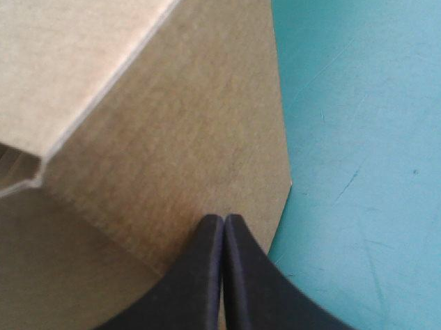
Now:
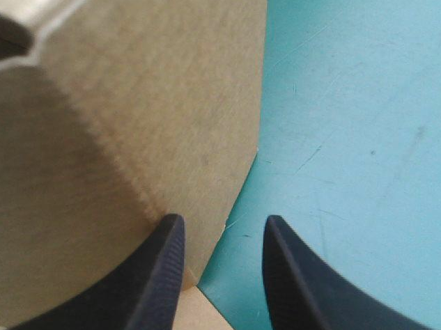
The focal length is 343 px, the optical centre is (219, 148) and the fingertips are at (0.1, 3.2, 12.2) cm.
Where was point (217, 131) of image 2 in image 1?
[237, 182]
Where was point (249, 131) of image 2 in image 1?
[276, 170]
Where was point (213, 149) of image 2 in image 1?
[236, 199]
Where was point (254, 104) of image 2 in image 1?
[278, 143]
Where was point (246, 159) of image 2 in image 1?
[279, 196]
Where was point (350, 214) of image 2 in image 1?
[399, 242]
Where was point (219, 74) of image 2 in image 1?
[230, 132]
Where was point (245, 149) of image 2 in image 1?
[275, 188]
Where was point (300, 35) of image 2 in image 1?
[320, 61]
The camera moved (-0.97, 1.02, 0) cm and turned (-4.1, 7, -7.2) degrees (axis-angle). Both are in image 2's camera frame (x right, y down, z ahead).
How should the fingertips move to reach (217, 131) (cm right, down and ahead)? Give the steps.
Same point in image 1: (237, 182)
Lens distortion: small
Corrected for the turn = (237, 182) rotated by (4.1, -7, 7.2) degrees = (192, 157)
Parallax in y = 157 - 131 = 26 px
Pixels from centre = 157 - 148 = 9 px
Depth = (focal length * move down - pixels from centre * move ahead) / parallax = (343 * 1.02 - 9 * 0) / 26 = (349.86 - 0) / 26 = 349.86 / 26 = 13.5 cm
Right of the camera = (x - centre x) * depth / focal length = (217 - 219) * 13.5 / 343 = -0.1 cm
Down from the camera = (y - centre y) * depth / focal length = (131 - 148) * 13.5 / 343 = -0.7 cm
Offset = (right, down, depth) - fingertips = (-0.1, -0.7, 13.5) - (0.1, 3.2, 12.2) = (-0.2, -3.9, 1.3) cm
Between the fingers? no
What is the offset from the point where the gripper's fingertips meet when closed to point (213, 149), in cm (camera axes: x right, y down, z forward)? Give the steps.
Same point in image 1: (236, 199)
Lens distortion: small
Corrected for the turn = (236, 199) rotated by (4.1, -7, 7.2) degrees = (189, 173)
Parallax in x = 189 - 213 = -24 px
Pixels from centre = 189 - 219 = -30 px
Depth = (focal length * move right - pixels from centre * move ahead) / parallax = (343 * (-0.97) - (-30) * 0) / (-24) = (-332.71 - 0) / (-24) = -332.71 / (-24) = 13.9 cm
Right of the camera = (x - centre x) * depth / focal length = (213 - 219) * 13.9 / 343 = -0.2 cm
Down from the camera = (y - centre y) * depth / focal length = (149 - 148) * 13.9 / 343 = 0.0 cm
Offset = (right, down, depth) - fingertips = (-0.2, 0.0, 13.9) - (0.1, 3.2, 12.2) = (-0.3, -3.2, 1.7) cm
Between the fingers? no
